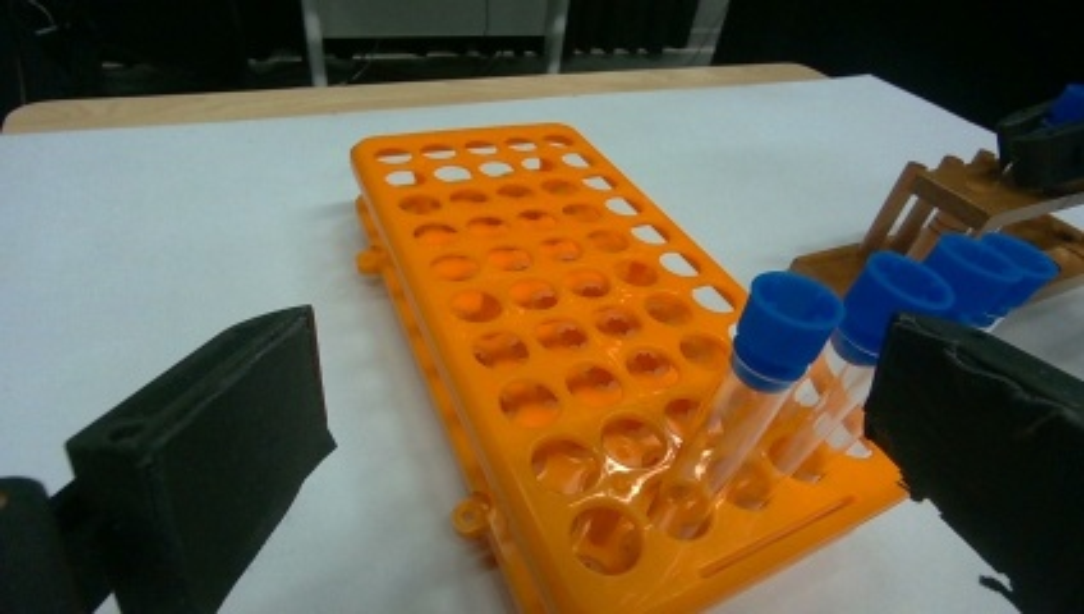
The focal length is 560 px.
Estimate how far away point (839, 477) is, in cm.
16.0
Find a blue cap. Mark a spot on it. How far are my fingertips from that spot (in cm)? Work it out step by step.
Where the fingertips would meet: at (589, 344), depth ≈ 11.4 cm
Blue cap: at (791, 313), depth ≈ 10.3 cm
Ahead = object depth - fingertip depth = 10.3 - 11.4 = -1.1 cm
Right of the fingertips ≈ 3.7 cm
Down from the fingertips ≈ -0.6 cm
Straight-line distance = sqrt(ahead^2 + right^2 + down^2) = sqrt((-1.1)^2 + 3.7^2 + (-0.6)^2) = 3.9 cm
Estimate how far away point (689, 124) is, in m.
0.464
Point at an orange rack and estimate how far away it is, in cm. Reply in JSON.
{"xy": [571, 308], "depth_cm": 20.0}
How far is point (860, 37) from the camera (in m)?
1.160
